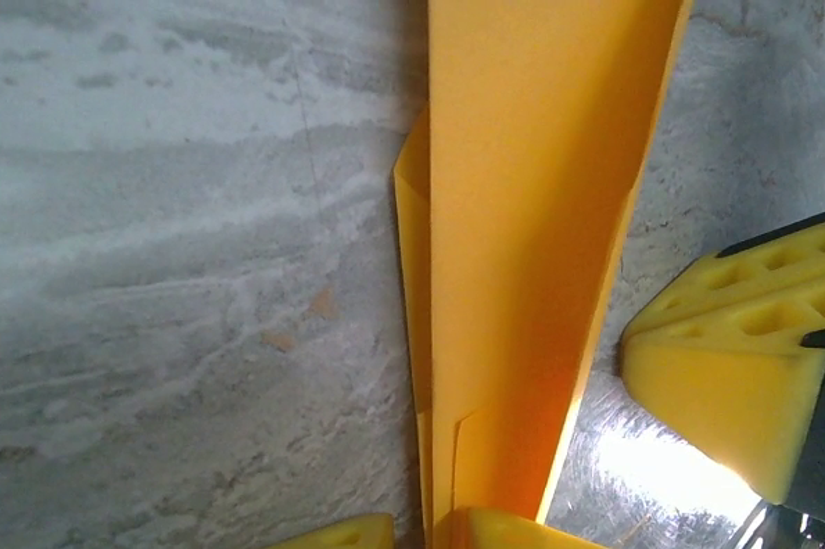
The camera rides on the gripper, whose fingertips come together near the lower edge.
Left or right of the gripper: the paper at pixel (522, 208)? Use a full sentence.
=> Relative to the gripper, the paper at pixel (522, 208) is on the right.
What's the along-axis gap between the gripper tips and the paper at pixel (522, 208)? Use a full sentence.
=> Moving straight along its axis, the tool tip reaches the level of the paper at pixel (522, 208) after 2.3 cm.
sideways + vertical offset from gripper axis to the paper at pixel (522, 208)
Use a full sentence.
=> Aligning the claw with the paper at pixel (522, 208) in gripper coordinates takes 1.6 cm to the right and 5.1 cm up.
